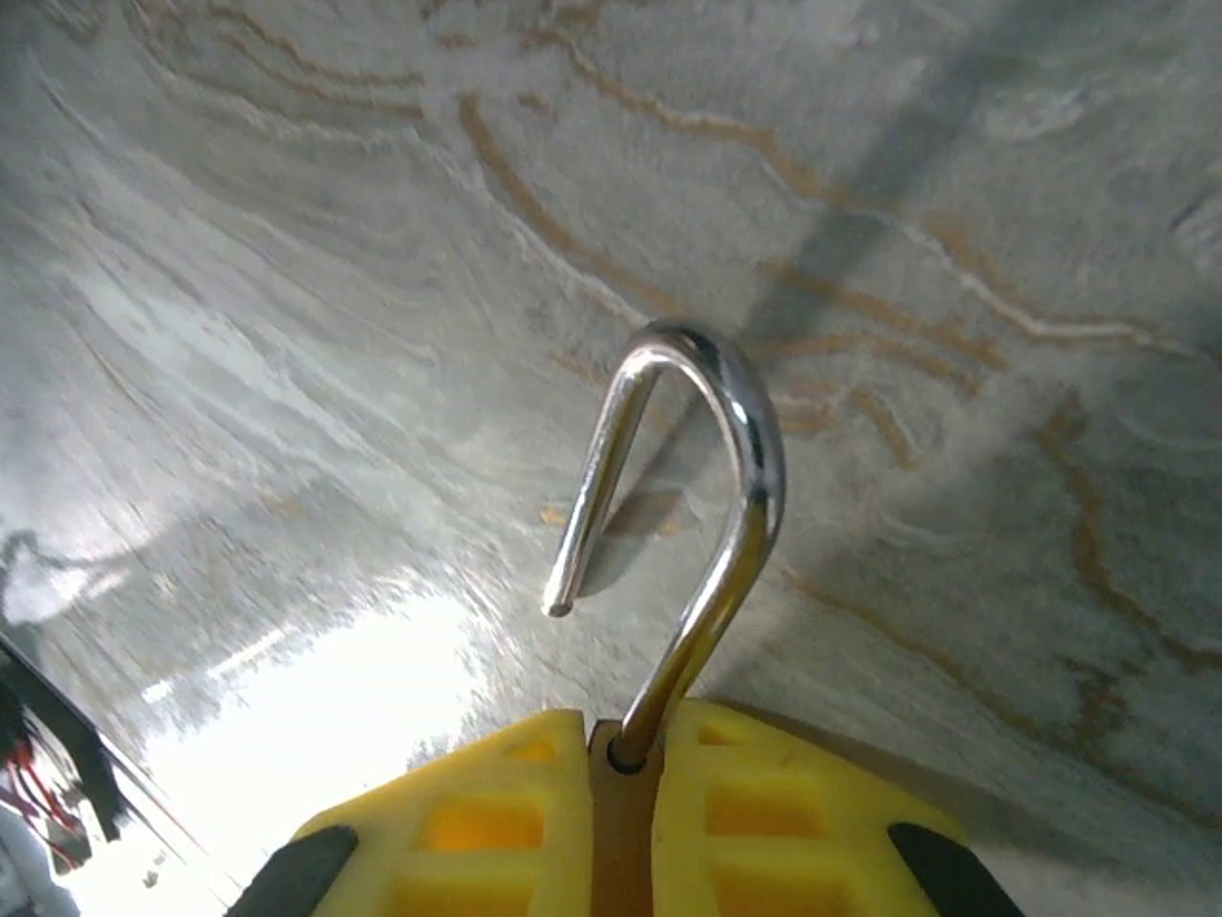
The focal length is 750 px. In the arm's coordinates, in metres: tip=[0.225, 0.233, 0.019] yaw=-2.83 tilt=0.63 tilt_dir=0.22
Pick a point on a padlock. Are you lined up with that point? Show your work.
Padlock: pixel (758, 488)
Spot straight below the gripper: (622, 741)
Offset right in the image ≈ 0.020 m
Offset up in the image ≈ 0.042 m
Image right, in the arm's axes = (cos(yaw), sin(yaw)) = (cos(-2.83), sin(-2.83)) = (-0.952, -0.307)
Image up, in the arm's axes = (-sin(yaw), cos(yaw)) = (0.307, -0.952)
Move = offset right × image right + offset up × image up = 0.020 × (-0.952, -0.307) + 0.042 × (0.307, -0.952) = (-0.006, -0.046) m
New position = tip + move = (0.225, 0.233) + (-0.006, -0.046) = (0.219, 0.187) m
Distance to move = √((-0.006)² + (-0.046)²) = 0.046 m
Lined up (within 0.02 m)? 0.046 ≥ 0.02, so no
